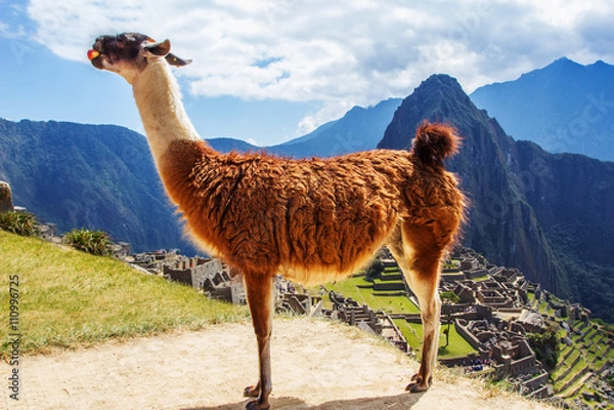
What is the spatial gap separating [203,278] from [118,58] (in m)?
17.0

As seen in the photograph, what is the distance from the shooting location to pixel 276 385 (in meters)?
4.14

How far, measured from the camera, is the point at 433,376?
427cm

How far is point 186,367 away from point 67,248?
1057 cm

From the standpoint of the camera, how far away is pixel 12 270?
8.87m

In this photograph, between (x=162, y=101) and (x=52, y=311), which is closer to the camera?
(x=162, y=101)

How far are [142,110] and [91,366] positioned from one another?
97.8 inches

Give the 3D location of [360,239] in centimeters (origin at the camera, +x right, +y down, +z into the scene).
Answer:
(41, 26, 360)

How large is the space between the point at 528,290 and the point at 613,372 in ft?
76.7

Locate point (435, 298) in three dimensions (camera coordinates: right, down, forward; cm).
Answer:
(109, 79, 404)

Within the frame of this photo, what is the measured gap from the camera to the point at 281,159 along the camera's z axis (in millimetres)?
3928

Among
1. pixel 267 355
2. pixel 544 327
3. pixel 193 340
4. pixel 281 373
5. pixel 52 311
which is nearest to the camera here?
pixel 267 355

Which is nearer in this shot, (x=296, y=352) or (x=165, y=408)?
(x=165, y=408)

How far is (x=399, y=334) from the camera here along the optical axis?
3130 centimetres

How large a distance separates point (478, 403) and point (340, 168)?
219 cm

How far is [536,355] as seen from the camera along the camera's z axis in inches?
1521

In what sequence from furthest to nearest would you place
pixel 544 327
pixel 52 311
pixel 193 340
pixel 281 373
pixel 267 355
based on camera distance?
pixel 544 327 > pixel 52 311 > pixel 193 340 > pixel 281 373 > pixel 267 355

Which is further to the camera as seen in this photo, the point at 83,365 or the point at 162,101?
the point at 83,365

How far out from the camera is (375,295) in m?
48.5

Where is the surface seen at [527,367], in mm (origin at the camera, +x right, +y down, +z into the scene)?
(16081, 11828, 34719)

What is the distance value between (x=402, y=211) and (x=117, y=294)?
6.55m

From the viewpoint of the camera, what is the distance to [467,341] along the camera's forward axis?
36.5 m

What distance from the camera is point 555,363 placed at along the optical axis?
3941 centimetres
